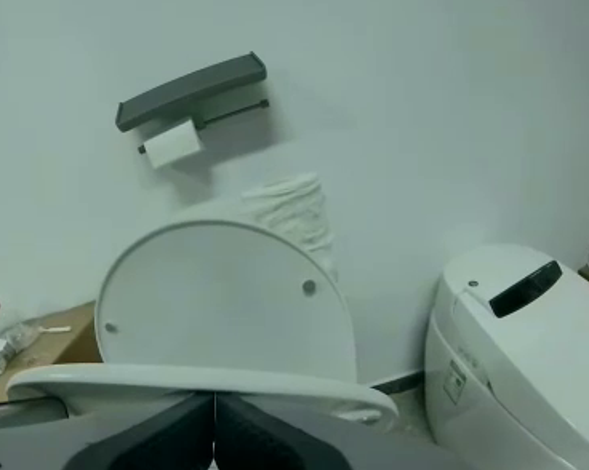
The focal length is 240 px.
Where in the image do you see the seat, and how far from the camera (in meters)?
(215, 386), 0.085 meters

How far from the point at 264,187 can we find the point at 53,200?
57.4 cm

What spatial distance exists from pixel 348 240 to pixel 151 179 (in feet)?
1.562

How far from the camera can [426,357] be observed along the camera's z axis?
0.648m

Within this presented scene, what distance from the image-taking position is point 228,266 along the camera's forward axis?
0.256m

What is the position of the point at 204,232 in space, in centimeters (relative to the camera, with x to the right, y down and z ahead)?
(-9.5, -0.4, 24.7)

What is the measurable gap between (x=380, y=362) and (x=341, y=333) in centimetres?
59.2

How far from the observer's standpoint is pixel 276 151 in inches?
20.26

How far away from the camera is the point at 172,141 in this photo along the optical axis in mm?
404

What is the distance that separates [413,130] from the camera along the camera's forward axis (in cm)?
55.4

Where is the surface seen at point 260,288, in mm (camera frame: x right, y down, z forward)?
(-37, 59, 265)

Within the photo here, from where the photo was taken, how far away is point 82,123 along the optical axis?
1.289 ft

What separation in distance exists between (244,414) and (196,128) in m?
0.476

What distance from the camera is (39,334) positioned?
14.97 inches

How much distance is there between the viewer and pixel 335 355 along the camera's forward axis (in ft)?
0.951

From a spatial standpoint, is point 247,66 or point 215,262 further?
point 247,66

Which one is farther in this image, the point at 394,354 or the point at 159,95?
the point at 394,354

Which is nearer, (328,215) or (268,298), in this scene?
(268,298)
